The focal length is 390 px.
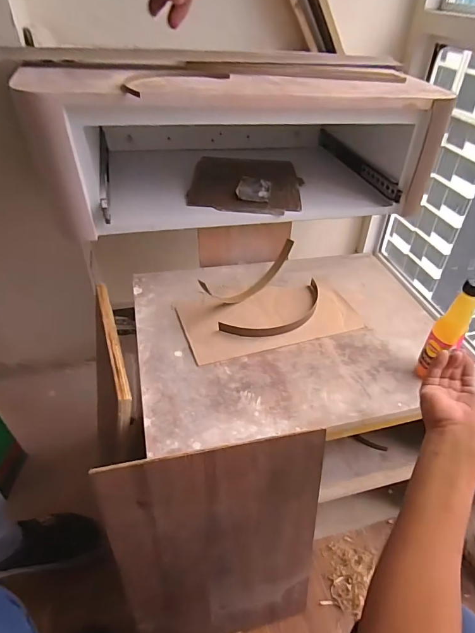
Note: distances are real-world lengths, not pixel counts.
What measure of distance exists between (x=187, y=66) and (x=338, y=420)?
2.578 ft

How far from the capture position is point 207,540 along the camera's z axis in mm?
615

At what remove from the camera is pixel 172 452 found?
55.5cm

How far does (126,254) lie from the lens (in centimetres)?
137.1

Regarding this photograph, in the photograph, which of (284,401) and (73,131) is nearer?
(284,401)

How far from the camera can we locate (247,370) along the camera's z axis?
690 millimetres

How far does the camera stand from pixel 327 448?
827 millimetres

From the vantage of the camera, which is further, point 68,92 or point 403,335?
point 403,335

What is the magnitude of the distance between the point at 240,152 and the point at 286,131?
169 millimetres

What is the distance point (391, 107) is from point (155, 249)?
862 mm

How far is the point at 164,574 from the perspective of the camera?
2.056 ft

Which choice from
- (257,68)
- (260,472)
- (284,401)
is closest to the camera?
(260,472)

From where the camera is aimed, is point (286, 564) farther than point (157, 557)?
Yes

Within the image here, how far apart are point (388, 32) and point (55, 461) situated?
1653mm

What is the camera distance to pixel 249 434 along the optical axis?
0.582 meters

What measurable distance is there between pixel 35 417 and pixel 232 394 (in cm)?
88.3

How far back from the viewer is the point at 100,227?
81.3 centimetres

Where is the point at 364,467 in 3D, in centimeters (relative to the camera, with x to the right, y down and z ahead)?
(27.6, 32.7, 78.7)

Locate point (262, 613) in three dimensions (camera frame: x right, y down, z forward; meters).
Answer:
(0.052, 0.606, 0.732)

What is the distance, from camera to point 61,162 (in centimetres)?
75.1

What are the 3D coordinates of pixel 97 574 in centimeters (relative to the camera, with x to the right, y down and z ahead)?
(-34.2, 64.2, 93.7)

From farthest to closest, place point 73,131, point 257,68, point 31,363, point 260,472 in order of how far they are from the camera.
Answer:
point 31,363 → point 257,68 → point 73,131 → point 260,472

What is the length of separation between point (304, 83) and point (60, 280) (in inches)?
31.73
